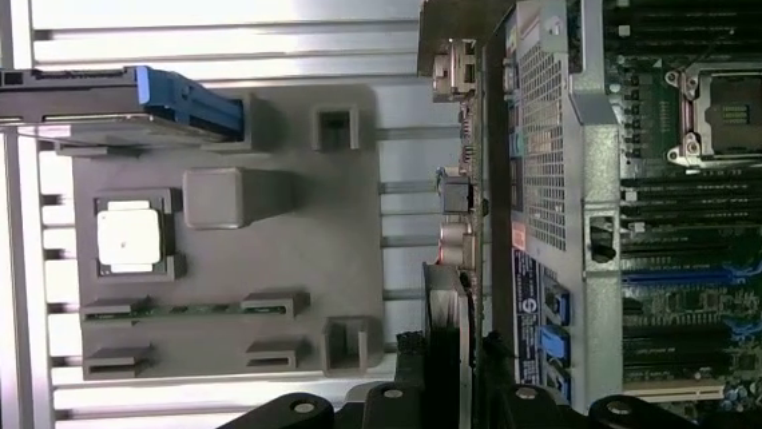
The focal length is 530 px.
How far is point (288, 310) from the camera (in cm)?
36.3
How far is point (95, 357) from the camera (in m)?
0.363
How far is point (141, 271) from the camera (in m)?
0.370
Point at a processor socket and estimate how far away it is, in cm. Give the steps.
Location: (735, 104)
Endpoints: (734, 62), (736, 165)
Apparent span = sqrt((736 - 734)^2 + (165 - 62)^2) = 103 px
Physical span: about 7.4 cm
Depth = focal length * physical span / apparent span = 530 * 7.4 / 103 = 38.1 cm
